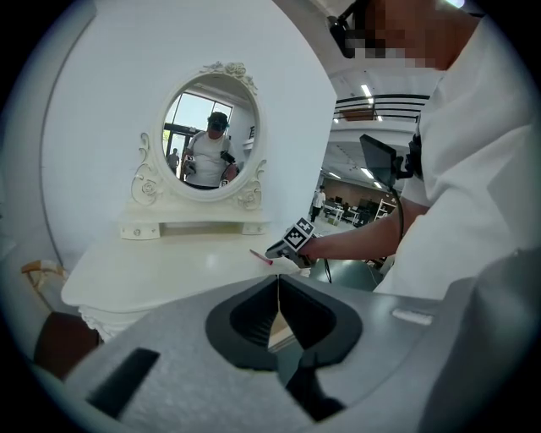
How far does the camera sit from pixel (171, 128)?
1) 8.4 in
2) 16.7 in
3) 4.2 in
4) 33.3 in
2
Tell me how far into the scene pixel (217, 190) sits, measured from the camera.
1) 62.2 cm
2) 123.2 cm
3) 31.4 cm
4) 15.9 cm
1
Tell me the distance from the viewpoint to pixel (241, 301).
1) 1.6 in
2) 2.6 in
2
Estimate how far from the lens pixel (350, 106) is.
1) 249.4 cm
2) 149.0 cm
1
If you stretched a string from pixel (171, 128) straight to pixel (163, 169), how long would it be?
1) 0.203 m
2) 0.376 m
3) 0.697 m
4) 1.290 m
1
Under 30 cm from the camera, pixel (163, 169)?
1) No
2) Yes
1
